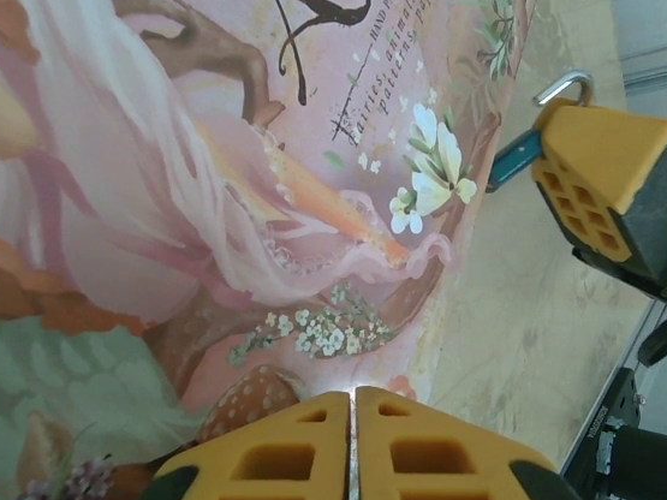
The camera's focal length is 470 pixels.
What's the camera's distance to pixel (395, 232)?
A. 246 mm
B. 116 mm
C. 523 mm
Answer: B.
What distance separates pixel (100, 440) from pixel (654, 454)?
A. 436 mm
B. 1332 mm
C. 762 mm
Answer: A.
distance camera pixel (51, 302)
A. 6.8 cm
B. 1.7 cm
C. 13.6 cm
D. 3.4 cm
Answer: A.
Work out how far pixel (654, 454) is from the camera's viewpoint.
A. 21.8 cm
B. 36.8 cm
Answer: B.
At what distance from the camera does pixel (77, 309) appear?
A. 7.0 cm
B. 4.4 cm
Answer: A.
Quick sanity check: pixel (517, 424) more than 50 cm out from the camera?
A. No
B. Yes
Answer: A.
